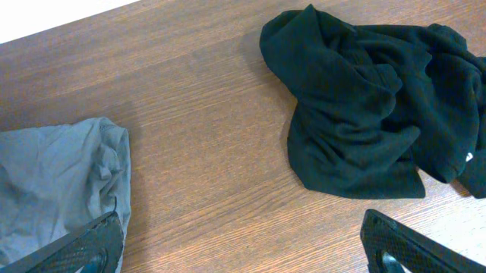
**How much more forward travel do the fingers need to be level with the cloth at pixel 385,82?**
about 21.2cm

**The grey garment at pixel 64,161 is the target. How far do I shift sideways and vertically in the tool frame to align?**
22.0cm to the left / 8.8cm down

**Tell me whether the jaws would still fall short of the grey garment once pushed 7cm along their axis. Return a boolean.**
true

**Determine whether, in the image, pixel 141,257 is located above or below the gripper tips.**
below

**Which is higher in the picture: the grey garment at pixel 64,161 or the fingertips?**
the grey garment at pixel 64,161

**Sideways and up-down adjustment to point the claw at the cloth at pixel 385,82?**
16.4cm to the right / 0.5cm up

